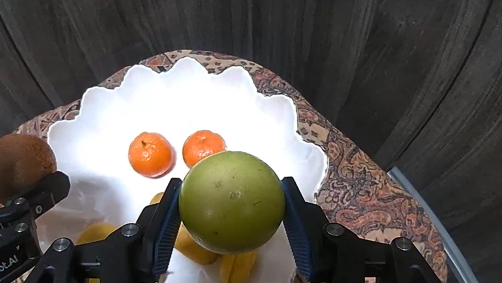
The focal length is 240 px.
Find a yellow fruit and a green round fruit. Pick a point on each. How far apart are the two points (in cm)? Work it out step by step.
Yellow fruit: at (235, 272), depth ≈ 15.9 cm
Green round fruit: at (230, 195), depth ≈ 8.7 cm
Gap across the image ≈ 8.8 cm
Depth gap = 15.9 - 8.7 = 7.2 cm
Straight-line distance = sqrt(gap across the image^2 + depth gap^2) = sqrt(8.8^2 + 7.2^2) = 11.4 cm
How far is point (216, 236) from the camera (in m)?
0.09
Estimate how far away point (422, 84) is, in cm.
20.1
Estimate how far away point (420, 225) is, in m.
0.19
